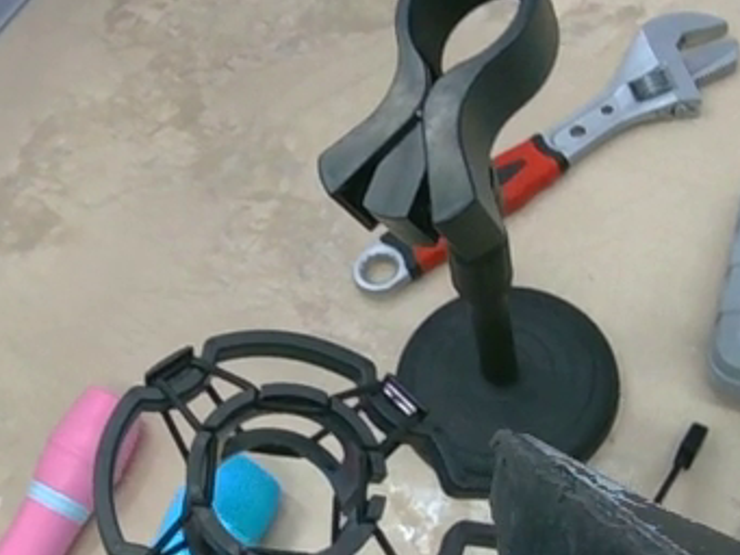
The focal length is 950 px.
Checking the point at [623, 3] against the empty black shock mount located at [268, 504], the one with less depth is the empty black shock mount located at [268, 504].
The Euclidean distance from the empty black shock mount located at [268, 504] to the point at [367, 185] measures 0.22 m.
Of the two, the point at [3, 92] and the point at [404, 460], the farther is the point at [3, 92].
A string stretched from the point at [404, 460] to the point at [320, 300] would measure 0.11 m.
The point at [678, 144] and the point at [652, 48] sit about 0.06 m from each other.
